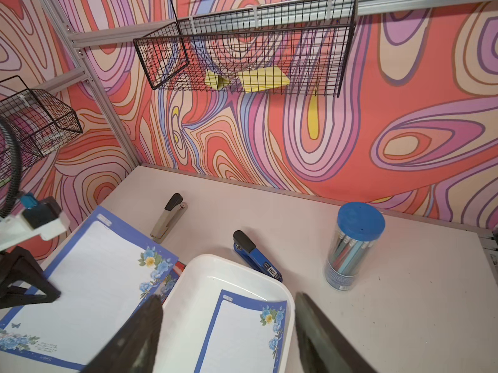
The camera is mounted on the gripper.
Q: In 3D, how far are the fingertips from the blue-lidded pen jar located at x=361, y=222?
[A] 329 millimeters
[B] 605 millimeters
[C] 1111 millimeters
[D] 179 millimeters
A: A
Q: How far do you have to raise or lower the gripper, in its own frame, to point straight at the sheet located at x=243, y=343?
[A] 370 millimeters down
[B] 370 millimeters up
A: A
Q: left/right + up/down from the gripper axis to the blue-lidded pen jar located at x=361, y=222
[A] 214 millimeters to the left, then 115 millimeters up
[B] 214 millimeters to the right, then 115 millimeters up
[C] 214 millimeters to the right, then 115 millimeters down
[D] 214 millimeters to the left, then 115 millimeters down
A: C
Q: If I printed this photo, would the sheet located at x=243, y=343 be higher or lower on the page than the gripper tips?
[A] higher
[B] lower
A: B
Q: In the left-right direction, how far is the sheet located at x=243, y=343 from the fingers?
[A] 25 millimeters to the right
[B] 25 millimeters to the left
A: A
